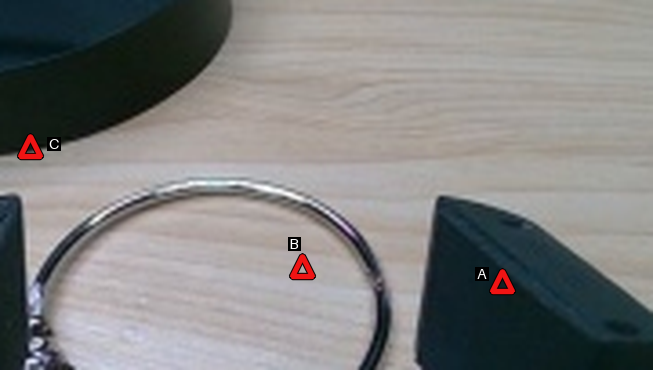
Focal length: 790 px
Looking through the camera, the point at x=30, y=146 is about 23.6 cm away.
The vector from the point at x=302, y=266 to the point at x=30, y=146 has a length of 10.0 cm.
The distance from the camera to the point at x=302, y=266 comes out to 19.7 cm.
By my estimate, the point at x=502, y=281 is 9.0 cm from the camera.
